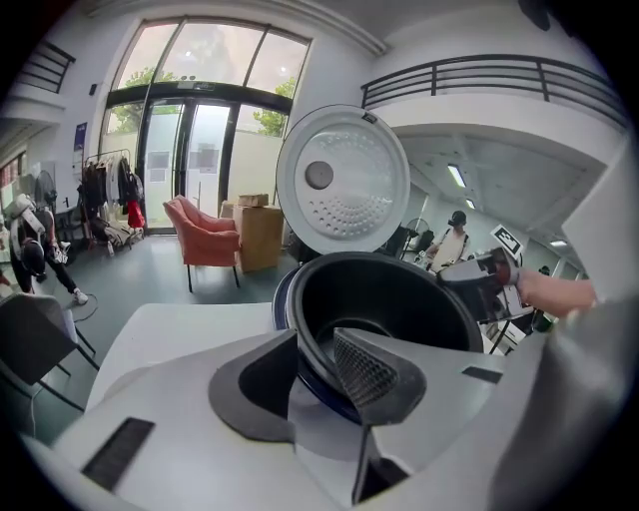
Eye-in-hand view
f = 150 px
How far does the camera sit from the white dimpled lid at <343, 180> in centimeters? Format: JSON
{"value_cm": 24.1}

depth from camera for the surface at <233, 225>
I need it in centimeters. Format: JSON
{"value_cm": 169.4}

How far into the scene is the pot at <399, 298>, counting from the camera in centimeters? Format: JSON
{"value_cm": 17.8}

Is the surface at <343, 245> farther from the camera than the surface at <334, 170>? Format: JSON
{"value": true}

